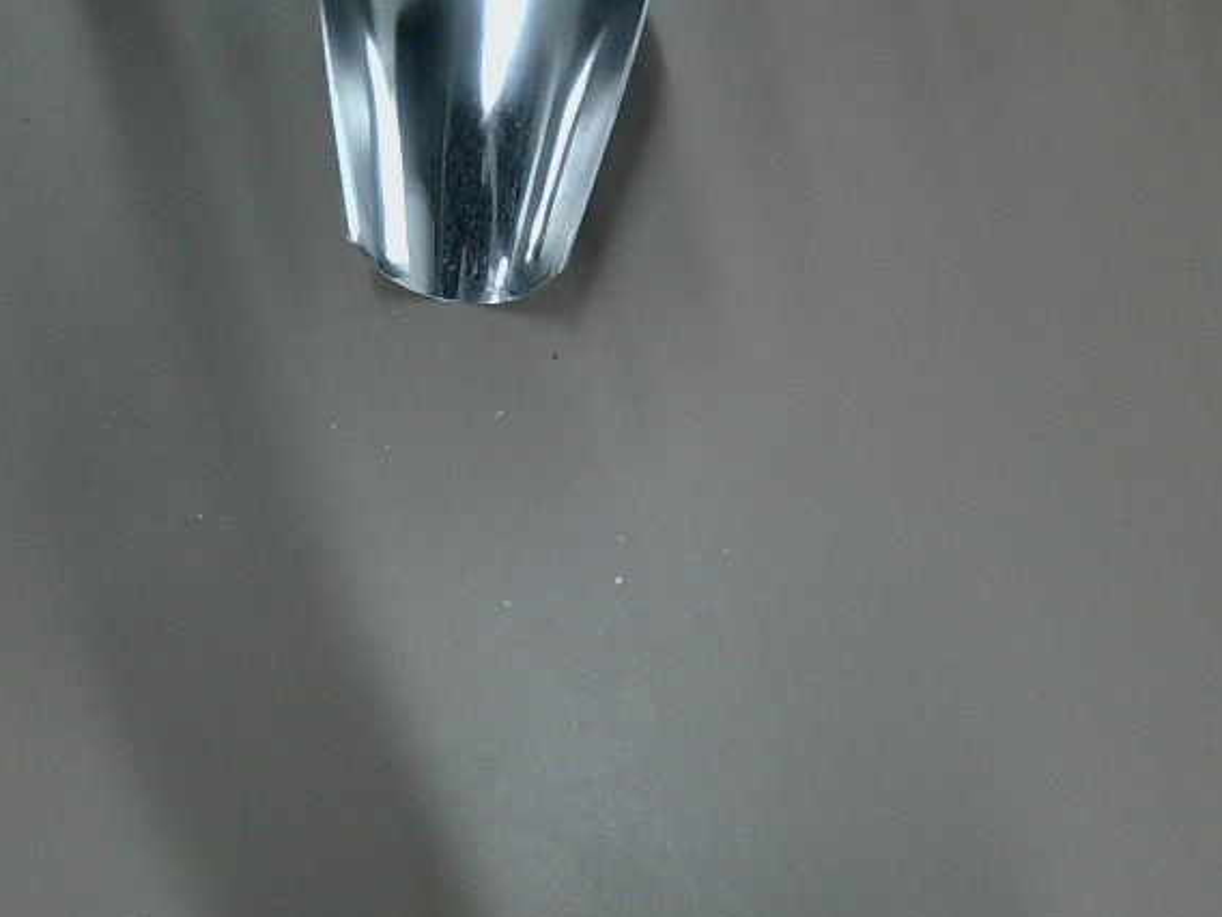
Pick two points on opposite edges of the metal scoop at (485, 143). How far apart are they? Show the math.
True size ≈ 8.4 cm
Edge pixels: (334, 143), (609, 143)
Apparent size = 609 - 334 = 275 px
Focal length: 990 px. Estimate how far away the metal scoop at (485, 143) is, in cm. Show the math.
Distance = focal length · true size / apparent size = 990 · 8.4 / 275 = 30.2 cm
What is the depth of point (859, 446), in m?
0.344
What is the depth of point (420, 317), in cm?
33.3
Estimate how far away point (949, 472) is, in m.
0.346
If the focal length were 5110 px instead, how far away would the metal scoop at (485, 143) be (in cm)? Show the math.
Distance = focal length · true size / apparent size = 5110 · 8.4 / 275 = 156.1 cm
